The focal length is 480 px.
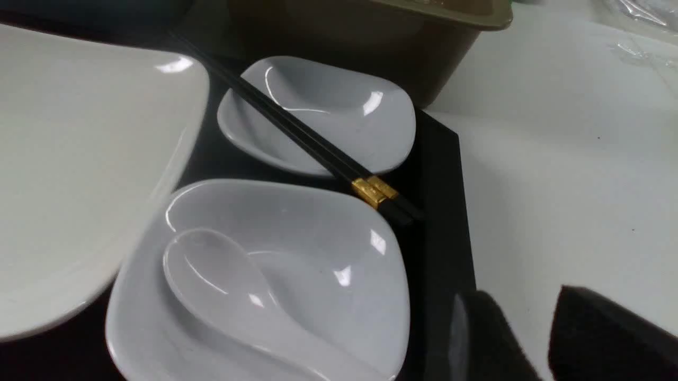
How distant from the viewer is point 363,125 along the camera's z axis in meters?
0.334

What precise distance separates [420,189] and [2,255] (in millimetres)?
214

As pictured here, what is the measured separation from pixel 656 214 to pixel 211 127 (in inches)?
12.75

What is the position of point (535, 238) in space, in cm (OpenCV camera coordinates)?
(12.0, 2.6, 31.1)

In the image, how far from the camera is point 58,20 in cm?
38.0

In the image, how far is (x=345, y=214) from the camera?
0.240 m

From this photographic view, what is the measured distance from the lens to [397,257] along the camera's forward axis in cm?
22.0

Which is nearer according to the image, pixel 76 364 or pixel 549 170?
pixel 76 364

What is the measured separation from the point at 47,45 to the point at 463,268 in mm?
319

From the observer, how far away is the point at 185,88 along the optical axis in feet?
1.019

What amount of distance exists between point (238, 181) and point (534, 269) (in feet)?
0.597

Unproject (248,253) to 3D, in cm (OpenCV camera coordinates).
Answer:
(-5.0, 2.7, 23.8)

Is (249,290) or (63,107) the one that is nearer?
(249,290)

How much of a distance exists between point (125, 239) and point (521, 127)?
31.9 centimetres

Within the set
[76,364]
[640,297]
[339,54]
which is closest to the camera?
[76,364]

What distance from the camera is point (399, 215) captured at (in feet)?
0.771

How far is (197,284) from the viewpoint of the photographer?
0.217 metres

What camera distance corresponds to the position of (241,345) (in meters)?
0.203

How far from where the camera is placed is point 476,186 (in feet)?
1.120

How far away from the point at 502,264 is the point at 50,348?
23.7cm

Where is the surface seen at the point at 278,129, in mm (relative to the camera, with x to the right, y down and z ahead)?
(-44, -44, 302)

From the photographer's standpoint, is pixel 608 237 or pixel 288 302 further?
pixel 608 237

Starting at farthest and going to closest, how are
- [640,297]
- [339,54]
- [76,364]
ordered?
[339,54], [640,297], [76,364]
